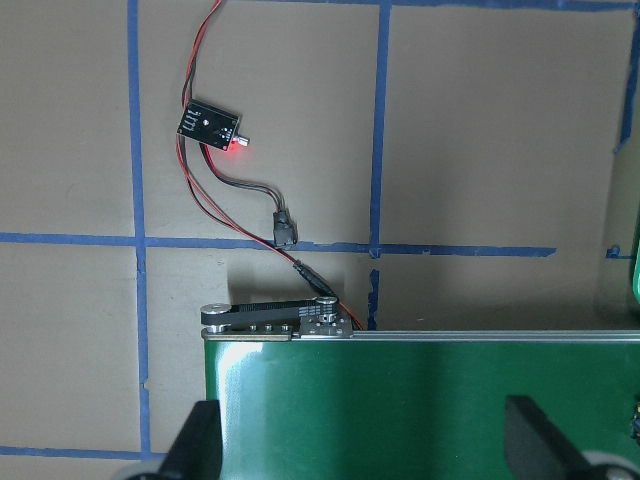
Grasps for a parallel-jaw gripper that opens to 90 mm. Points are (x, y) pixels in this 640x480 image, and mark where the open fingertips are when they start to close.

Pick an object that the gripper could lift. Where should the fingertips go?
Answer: [[264, 227], [305, 226]]

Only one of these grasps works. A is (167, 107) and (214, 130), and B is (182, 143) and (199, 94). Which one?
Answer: B

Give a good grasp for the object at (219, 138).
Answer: [[207, 156], [224, 99]]

